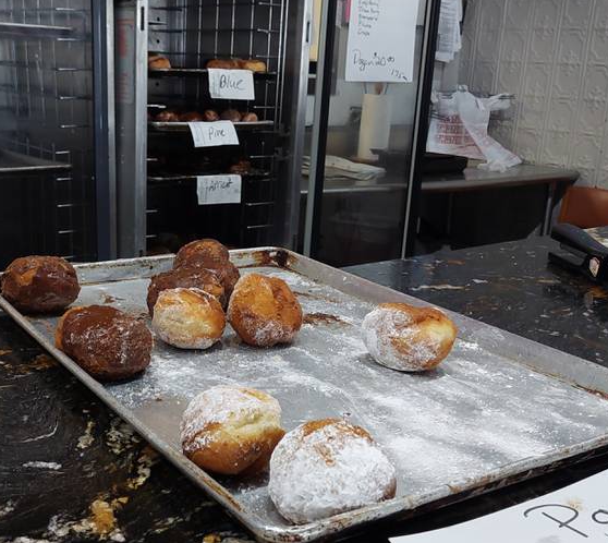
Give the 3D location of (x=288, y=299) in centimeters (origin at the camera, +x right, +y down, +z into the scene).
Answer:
(-2, 4, 118)

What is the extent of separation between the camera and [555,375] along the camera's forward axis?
109 cm

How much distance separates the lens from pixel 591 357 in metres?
1.25

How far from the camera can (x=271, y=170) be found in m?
3.53

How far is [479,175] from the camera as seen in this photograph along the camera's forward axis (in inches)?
165

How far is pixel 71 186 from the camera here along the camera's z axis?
315 centimetres

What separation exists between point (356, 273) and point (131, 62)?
1.59m

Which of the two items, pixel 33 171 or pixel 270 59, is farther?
pixel 270 59

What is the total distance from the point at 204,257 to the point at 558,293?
0.78 meters

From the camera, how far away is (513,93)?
183 inches

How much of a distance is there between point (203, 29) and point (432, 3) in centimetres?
110

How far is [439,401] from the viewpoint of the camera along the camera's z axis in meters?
0.99

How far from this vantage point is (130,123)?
2.93 m

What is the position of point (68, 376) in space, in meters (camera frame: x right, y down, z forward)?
(-0.31, 0.14, 1.01)

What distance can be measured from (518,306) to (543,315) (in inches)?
2.5

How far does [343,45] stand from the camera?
11.5 ft

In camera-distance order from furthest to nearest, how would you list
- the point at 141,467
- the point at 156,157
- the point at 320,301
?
the point at 156,157 > the point at 320,301 > the point at 141,467

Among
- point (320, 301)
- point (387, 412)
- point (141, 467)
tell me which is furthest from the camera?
point (320, 301)

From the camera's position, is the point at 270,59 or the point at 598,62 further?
the point at 598,62

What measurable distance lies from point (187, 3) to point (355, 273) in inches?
93.9

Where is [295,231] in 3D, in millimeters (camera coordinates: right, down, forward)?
(-36, -178, 3491)

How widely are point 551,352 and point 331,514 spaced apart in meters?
0.57
